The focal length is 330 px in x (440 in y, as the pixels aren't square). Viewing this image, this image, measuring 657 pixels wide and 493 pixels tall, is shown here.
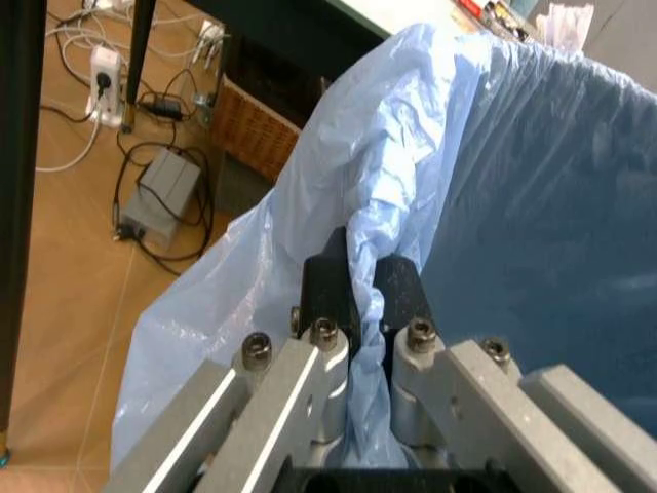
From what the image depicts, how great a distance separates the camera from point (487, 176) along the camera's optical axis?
0.19m

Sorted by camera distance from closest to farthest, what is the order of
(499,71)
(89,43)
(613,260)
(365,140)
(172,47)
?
1. (365,140)
2. (499,71)
3. (613,260)
4. (89,43)
5. (172,47)

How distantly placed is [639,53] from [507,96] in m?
1.73

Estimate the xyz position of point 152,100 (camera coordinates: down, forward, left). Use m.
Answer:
(-0.397, 1.190, 0.627)

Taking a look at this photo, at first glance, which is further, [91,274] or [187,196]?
[187,196]

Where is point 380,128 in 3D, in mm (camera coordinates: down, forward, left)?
(-32, 118, -19)

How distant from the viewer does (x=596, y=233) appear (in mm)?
192

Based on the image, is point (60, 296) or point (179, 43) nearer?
point (60, 296)

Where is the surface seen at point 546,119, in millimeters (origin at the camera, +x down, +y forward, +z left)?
(-51, 176, -118)

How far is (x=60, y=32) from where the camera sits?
3.732 feet

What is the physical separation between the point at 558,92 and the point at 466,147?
0.05 metres

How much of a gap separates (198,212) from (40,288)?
418 mm

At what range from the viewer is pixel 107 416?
686 millimetres

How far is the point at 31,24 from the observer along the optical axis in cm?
26.7

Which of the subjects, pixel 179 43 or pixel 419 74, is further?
pixel 179 43

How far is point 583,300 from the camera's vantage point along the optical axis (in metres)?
0.21

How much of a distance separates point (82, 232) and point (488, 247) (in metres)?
0.97

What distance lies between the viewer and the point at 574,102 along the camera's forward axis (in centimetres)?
17.0

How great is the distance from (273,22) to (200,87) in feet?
4.11

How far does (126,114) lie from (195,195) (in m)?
0.29

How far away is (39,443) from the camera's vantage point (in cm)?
62.0

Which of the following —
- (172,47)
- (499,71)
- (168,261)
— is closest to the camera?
(499,71)

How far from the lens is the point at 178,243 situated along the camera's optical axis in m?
0.96
